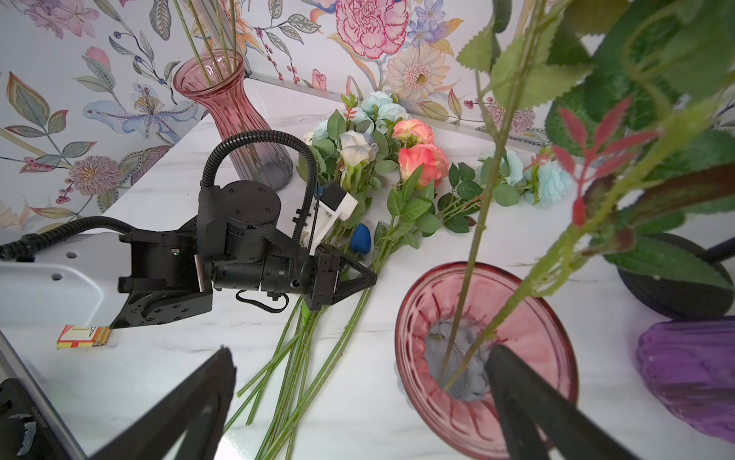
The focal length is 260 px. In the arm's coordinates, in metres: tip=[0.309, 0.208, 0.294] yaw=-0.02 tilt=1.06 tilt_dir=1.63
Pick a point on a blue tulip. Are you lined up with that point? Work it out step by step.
Blue tulip: at (361, 238)
Where the gripper would land if lowered straight down: (389, 393)
Offset right in the picture ~ -0.032 m
Offset up in the picture ~ 0.189 m
Picture right, in the arm's axes = (cos(yaw), sin(yaw)) = (cos(-0.02), sin(-0.02)) = (1.000, -0.020)
Picture up, in the arm's axes = (-sin(yaw), cos(yaw)) = (0.020, 1.000)
Move = offset right * picture right + offset up * picture up = -0.032 * (1.000, -0.020) + 0.189 * (0.020, 1.000) = (-0.028, 0.190) m
Goal = tip + move = (0.309, 0.208) + (-0.028, 0.190) = (0.281, 0.398) m
Distance to move = sqrt((-0.028)**2 + 0.190**2) = 0.192 m
Lined up (within 0.02 m)? 0.192 >= 0.02, so no
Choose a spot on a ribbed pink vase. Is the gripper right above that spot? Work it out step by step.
Ribbed pink vase: at (261, 161)
Where the gripper would land if lowered straight down: (389, 393)
Offset right in the picture ~ -0.209 m
Offset up in the picture ~ 0.327 m
Picture right, in the arm's axes = (cos(yaw), sin(yaw)) = (cos(-0.02), sin(-0.02)) = (1.000, -0.020)
Picture up, in the arm's axes = (-sin(yaw), cos(yaw)) = (0.020, 1.000)
Move = offset right * picture right + offset up * picture up = -0.209 * (1.000, -0.020) + 0.327 * (0.020, 1.000) = (-0.202, 0.331) m
Goal = tip + move = (0.309, 0.208) + (-0.202, 0.331) = (0.107, 0.539) m
Distance to move = sqrt((-0.202)**2 + 0.331**2) = 0.388 m
Lined up (within 0.02 m)? 0.388 >= 0.02, so no
